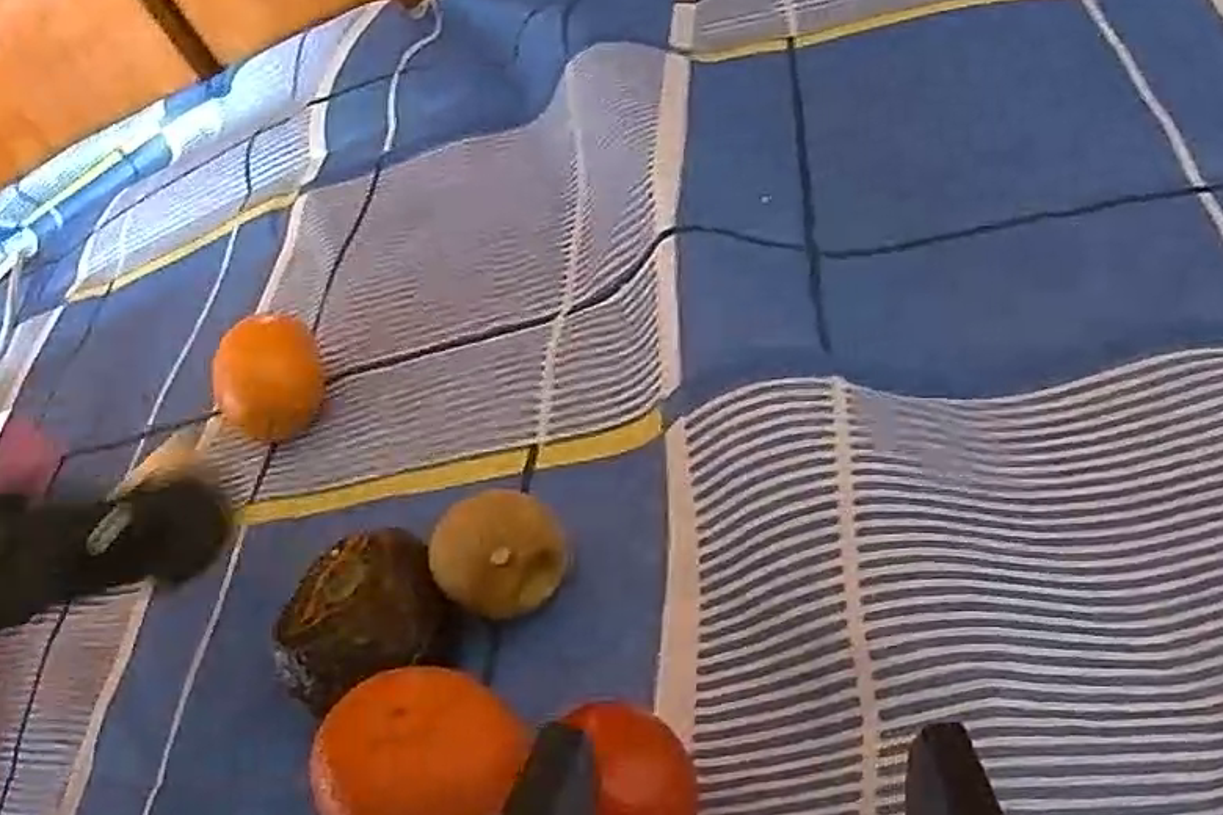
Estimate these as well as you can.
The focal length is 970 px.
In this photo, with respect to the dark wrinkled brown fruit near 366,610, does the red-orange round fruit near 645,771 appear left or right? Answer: Right.
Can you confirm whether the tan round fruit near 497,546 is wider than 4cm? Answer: No.
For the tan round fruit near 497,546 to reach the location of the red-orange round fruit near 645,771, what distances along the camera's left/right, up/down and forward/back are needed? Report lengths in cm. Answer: Right by 3.2cm; down by 3.1cm; back by 4.0cm.
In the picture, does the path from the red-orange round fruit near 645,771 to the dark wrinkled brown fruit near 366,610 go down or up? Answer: Up.
